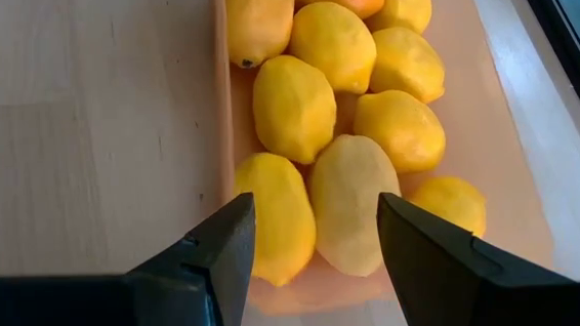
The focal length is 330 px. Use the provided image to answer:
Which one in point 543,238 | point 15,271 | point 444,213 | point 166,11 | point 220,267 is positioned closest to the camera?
point 220,267

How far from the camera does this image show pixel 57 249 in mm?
167

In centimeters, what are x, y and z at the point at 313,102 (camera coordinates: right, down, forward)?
(1.3, -3.5, 19.2)

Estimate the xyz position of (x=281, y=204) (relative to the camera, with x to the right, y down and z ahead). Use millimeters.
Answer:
(-5, 21, 169)

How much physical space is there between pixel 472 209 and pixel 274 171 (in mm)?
127

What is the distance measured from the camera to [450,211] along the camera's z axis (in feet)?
0.671

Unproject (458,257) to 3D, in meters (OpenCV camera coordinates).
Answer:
(0.033, 0.019, 0.066)

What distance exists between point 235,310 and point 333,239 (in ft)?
0.341

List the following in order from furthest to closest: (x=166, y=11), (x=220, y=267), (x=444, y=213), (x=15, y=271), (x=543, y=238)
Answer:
(x=543, y=238) > (x=166, y=11) > (x=444, y=213) > (x=15, y=271) > (x=220, y=267)

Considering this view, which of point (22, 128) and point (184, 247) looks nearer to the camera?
point (184, 247)

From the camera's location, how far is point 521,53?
36.6 cm

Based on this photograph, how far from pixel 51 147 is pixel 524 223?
353 millimetres

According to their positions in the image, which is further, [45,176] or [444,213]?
[444,213]

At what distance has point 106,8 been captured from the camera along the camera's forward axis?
0.217 metres

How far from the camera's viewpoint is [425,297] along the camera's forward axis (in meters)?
0.077

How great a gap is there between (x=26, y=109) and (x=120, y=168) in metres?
0.061

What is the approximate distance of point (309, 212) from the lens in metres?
0.174

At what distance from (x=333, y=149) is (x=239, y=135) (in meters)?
0.063

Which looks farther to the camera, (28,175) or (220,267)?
(28,175)

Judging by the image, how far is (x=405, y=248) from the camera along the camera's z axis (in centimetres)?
8.6

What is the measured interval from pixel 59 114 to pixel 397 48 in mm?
219

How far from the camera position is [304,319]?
19.9 cm

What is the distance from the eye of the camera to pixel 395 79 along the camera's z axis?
0.234 metres
